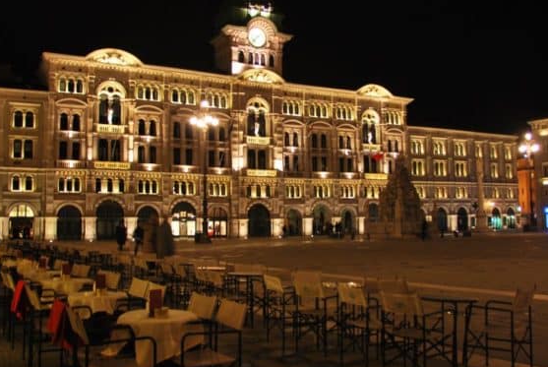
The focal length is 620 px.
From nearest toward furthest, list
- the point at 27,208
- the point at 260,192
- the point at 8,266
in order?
1. the point at 8,266
2. the point at 27,208
3. the point at 260,192

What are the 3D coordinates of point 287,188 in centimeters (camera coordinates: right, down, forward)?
(154, 54, 6869)

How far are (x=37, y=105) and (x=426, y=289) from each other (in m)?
50.5

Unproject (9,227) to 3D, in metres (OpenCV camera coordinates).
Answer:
(-23.04, 3.84, 54.52)

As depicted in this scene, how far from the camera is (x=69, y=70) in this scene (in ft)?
189

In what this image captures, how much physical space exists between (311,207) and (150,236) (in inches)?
1983

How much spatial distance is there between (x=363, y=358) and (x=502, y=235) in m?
52.6

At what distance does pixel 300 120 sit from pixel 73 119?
24.9 m

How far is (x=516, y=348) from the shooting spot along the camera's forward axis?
861cm

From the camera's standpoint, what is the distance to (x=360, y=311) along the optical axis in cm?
1119

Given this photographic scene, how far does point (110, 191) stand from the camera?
5851cm

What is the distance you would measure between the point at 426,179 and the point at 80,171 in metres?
43.6

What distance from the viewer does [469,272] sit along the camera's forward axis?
19507 mm

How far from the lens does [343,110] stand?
73345mm

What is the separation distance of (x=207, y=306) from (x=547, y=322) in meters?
6.51

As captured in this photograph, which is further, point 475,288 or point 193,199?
point 193,199

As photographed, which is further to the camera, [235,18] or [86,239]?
[235,18]

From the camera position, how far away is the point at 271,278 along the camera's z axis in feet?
32.8

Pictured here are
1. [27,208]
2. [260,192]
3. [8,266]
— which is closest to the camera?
[8,266]

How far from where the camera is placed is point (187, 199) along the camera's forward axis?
2456 inches

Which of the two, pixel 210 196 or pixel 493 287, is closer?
pixel 493 287

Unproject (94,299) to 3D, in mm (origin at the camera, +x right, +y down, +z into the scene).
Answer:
(-2302, 1492, 8042)

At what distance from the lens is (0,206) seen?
179ft
